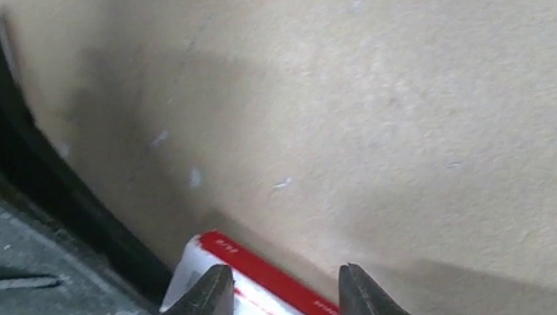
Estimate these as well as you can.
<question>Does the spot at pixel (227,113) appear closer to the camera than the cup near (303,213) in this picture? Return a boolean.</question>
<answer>Not in view.</answer>
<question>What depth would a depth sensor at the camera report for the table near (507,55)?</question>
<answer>14.8 centimetres.</answer>
